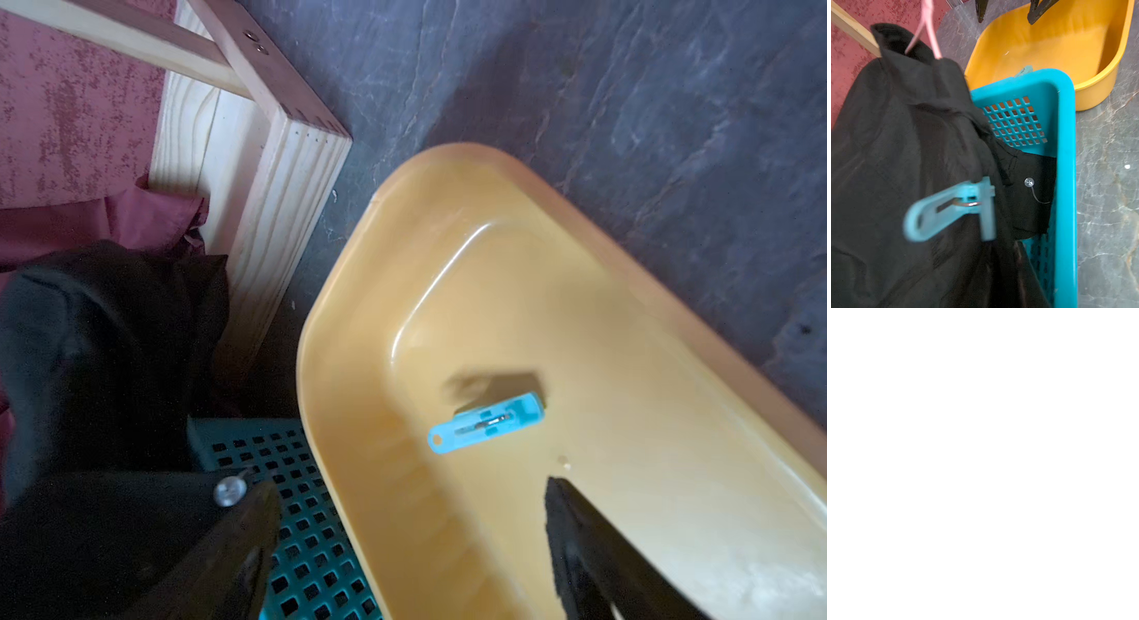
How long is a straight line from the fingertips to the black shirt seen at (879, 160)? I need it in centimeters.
12.9 centimetres
